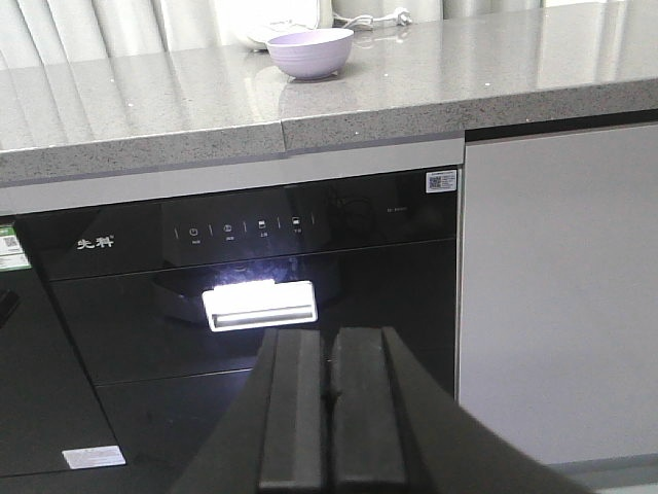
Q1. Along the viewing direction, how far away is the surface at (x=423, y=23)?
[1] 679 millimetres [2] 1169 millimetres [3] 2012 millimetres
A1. 2

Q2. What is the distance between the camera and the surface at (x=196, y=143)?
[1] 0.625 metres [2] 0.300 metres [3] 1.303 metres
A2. 1

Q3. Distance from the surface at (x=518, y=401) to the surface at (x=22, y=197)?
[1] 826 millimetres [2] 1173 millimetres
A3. 1

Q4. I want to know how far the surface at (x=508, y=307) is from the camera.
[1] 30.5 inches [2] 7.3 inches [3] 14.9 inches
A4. 1

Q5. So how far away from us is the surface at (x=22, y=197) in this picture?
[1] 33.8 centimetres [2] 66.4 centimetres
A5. 2

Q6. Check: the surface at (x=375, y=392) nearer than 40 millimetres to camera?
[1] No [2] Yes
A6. 1

